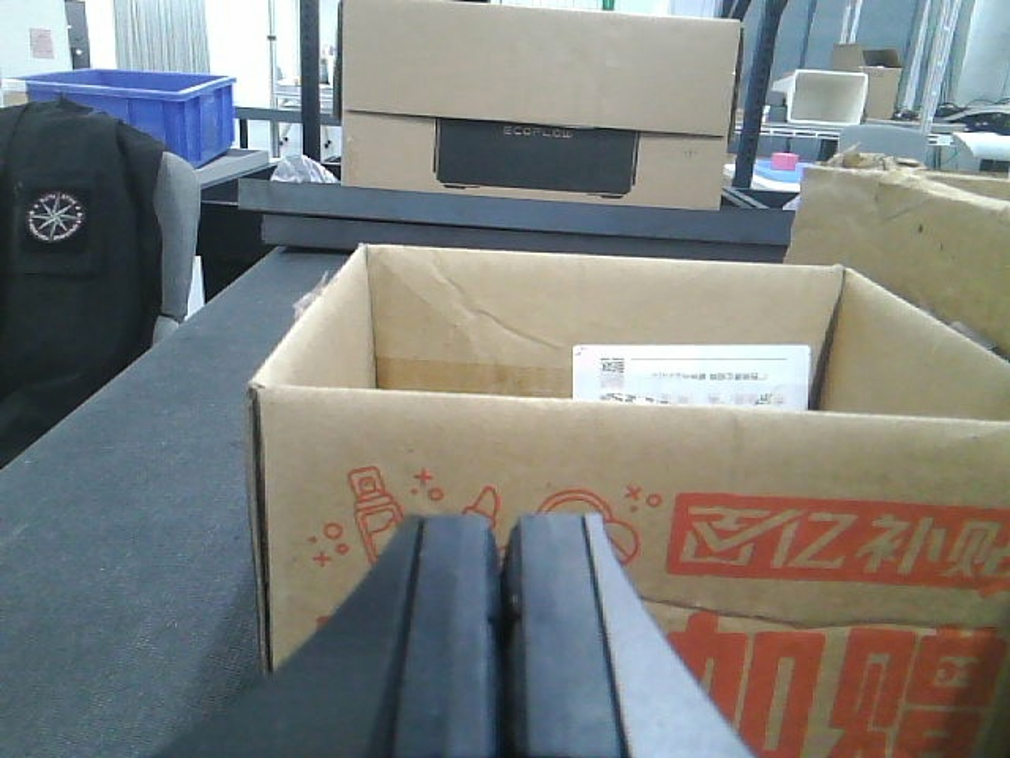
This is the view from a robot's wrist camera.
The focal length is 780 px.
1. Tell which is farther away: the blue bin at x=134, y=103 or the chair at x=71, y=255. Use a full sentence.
Comparing the chair at x=71, y=255 and the blue bin at x=134, y=103, the more distant object is the blue bin.
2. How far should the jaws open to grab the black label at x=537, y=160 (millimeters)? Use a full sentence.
Edge to edge, the black label at x=537, y=160 spans 75 mm.
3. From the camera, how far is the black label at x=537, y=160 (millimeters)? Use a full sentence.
The distance between the lens and the black label at x=537, y=160 is 940 mm.
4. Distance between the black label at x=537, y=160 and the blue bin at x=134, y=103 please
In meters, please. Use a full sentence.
Going straight from the black label at x=537, y=160 to the blue bin at x=134, y=103 covers 0.764 m.
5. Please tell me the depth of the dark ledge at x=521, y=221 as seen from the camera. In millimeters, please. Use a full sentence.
The camera sees the dark ledge at x=521, y=221 at a depth of 935 mm.
